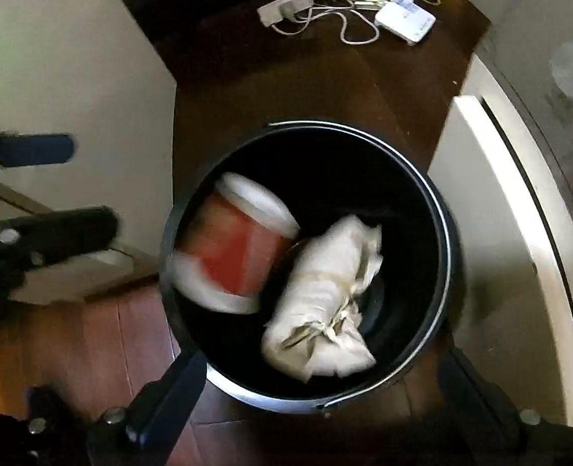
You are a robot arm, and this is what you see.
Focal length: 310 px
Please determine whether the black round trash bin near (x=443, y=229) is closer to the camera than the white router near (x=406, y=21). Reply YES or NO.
YES
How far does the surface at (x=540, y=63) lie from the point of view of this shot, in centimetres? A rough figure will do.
Around 11 centimetres
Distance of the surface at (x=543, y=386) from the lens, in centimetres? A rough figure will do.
Around 13 centimetres
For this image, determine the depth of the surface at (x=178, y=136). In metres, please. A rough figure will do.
Around 0.63 metres
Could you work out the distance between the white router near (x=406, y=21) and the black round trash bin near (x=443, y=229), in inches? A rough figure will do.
Around 25 inches
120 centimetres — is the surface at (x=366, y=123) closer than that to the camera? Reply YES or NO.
YES
